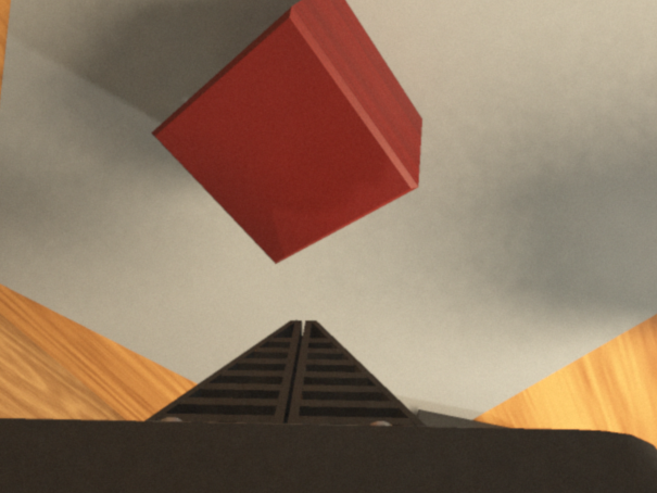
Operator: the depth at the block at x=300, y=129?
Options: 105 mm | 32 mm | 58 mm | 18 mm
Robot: 105 mm
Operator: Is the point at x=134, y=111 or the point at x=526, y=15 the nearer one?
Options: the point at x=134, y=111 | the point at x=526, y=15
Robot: the point at x=526, y=15
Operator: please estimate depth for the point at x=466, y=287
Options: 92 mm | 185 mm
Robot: 185 mm
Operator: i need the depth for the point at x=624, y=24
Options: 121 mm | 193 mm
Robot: 121 mm
